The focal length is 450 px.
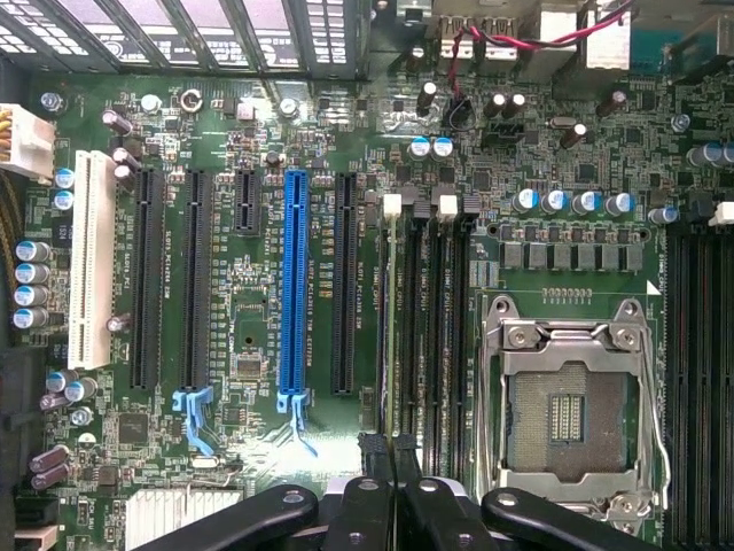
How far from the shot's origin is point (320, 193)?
0.636 feet

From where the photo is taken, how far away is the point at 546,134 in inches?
7.75

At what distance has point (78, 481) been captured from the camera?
188 millimetres

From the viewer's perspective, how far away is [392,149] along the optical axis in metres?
0.195

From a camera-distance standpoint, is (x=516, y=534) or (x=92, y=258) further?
(x=92, y=258)

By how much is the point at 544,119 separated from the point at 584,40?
1.39 inches

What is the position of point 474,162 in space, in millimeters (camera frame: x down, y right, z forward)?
(-51, 47, 196)

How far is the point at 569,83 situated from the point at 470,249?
79 millimetres

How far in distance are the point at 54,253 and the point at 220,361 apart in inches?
3.30

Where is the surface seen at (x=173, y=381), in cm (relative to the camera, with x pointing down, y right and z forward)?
(4.3, -8.1, 19.0)

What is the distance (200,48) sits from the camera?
0.174m

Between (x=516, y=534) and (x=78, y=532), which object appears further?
(x=78, y=532)

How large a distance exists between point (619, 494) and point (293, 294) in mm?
161

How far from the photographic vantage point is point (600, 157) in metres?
0.197

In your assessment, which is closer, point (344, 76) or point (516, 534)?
point (516, 534)

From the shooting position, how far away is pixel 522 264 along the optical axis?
0.194 metres

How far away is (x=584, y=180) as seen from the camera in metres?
0.197

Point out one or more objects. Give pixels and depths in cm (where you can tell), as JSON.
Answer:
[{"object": "ram", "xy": [391, 321]}, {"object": "CPU socket", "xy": [568, 401], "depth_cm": 19.1}]
